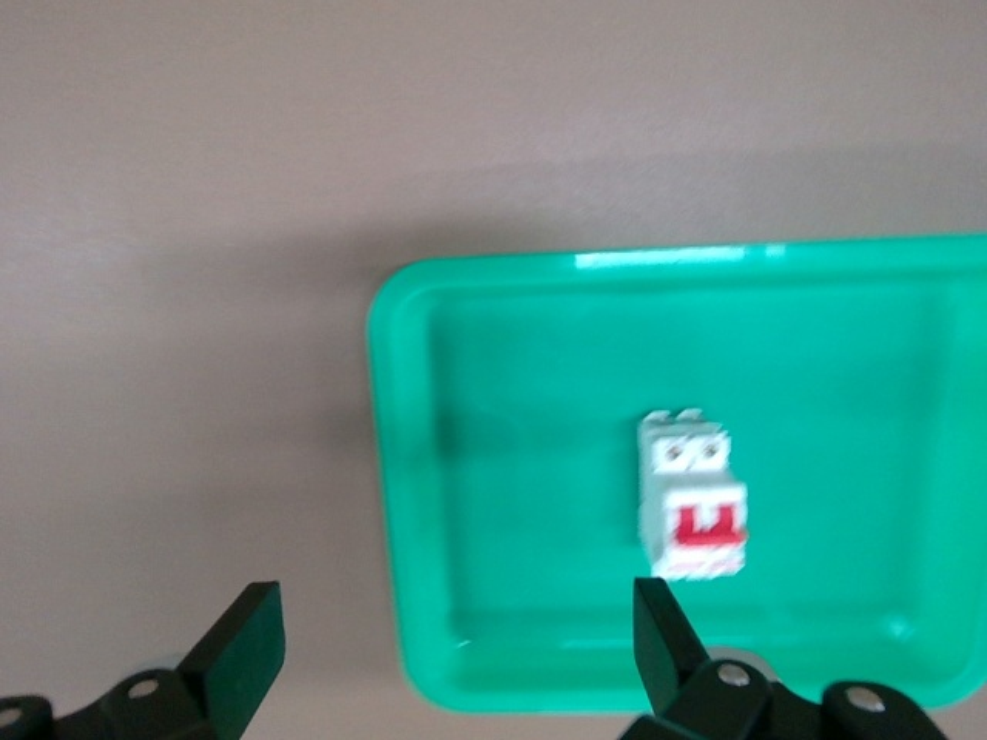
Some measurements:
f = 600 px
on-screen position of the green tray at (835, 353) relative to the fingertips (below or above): above
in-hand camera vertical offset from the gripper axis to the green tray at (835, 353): up: 5.2 centimeters
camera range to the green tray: 31.5 centimeters
